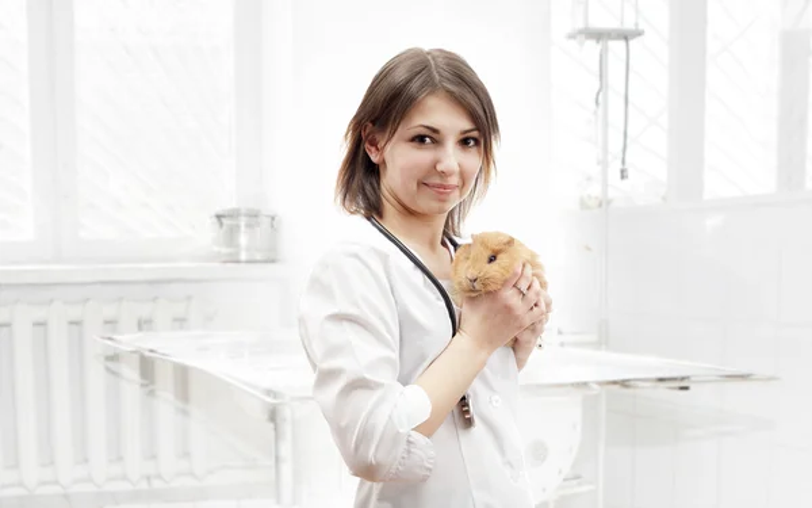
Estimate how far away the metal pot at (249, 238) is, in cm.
242.6
